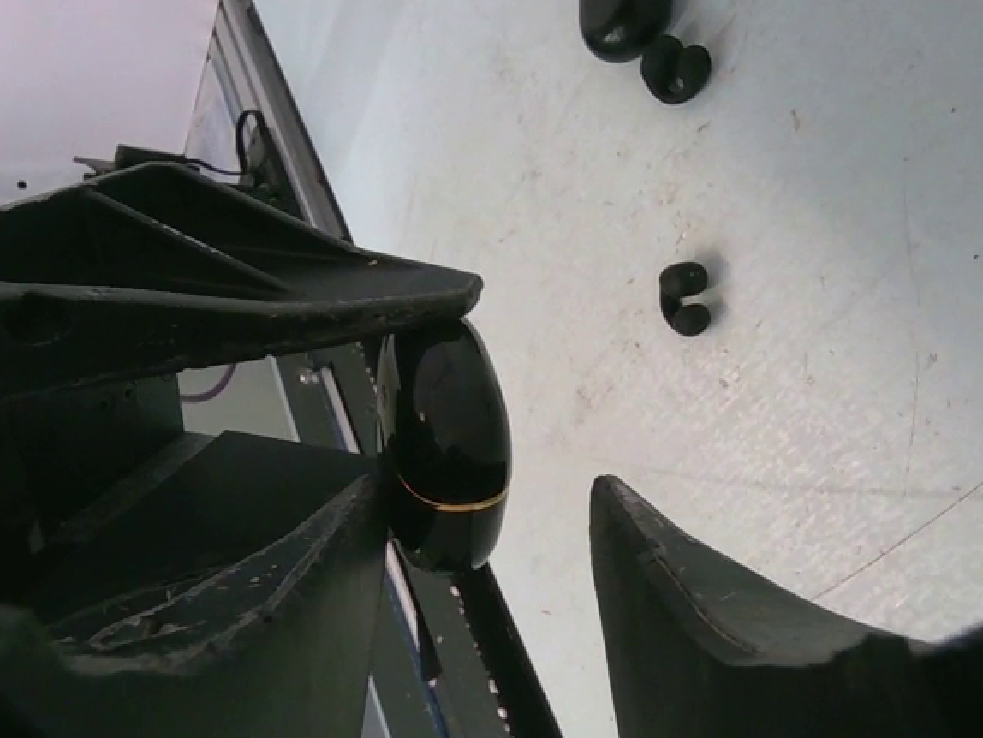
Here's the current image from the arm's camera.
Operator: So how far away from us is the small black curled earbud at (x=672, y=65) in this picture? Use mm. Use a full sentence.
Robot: Relative to the camera, the small black curled earbud at (x=672, y=65) sits at a depth of 267 millimeters.
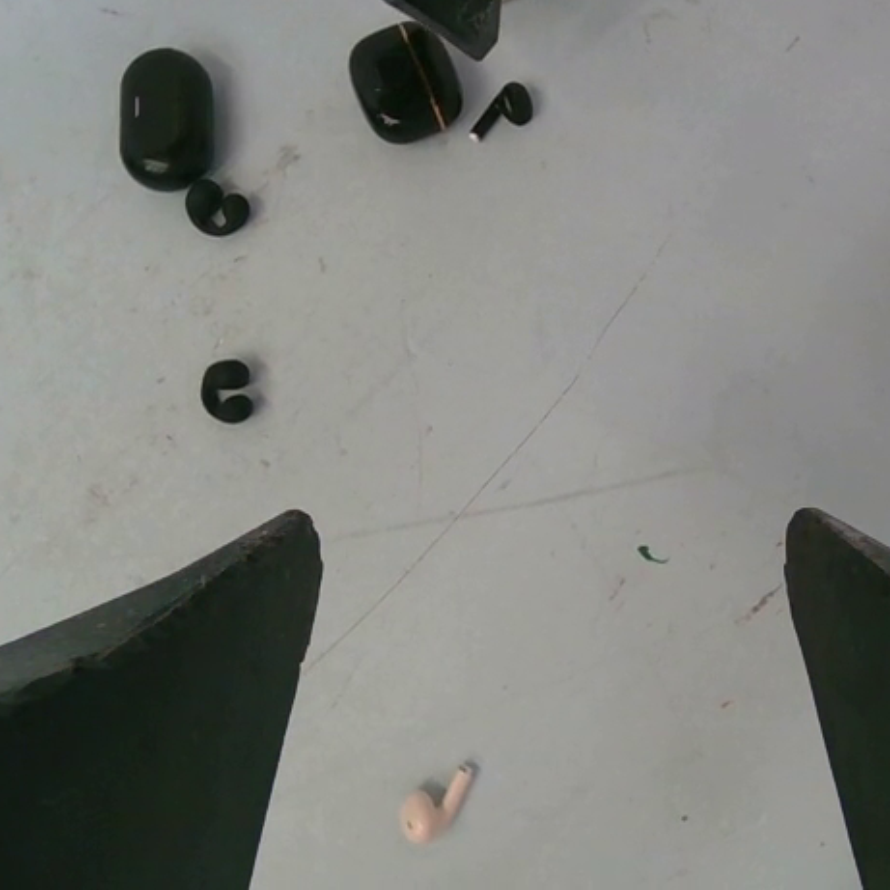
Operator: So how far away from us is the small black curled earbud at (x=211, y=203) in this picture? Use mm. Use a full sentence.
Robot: Relative to the camera, the small black curled earbud at (x=211, y=203) sits at a depth of 362 millimeters.
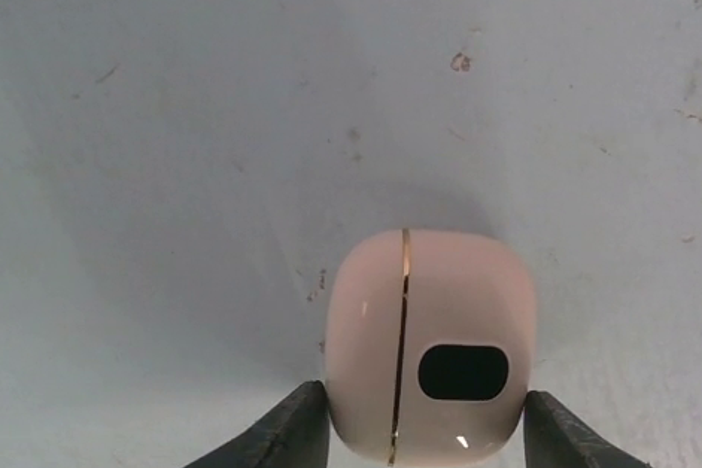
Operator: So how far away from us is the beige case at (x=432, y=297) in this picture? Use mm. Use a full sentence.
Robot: Relative to the camera, the beige case at (x=432, y=297) sits at a depth of 128 millimeters.
